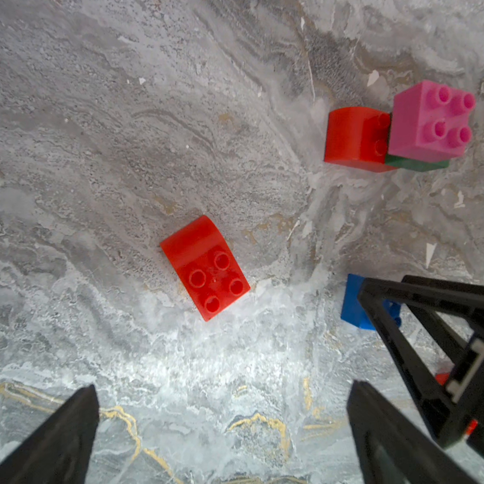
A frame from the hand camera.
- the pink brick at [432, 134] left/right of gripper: right
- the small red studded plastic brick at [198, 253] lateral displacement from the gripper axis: left by 0.014 m
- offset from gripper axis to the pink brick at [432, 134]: right by 0.102 m, up by 0.065 m
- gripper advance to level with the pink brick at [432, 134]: 0.083 m
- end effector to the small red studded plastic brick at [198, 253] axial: 0.071 m
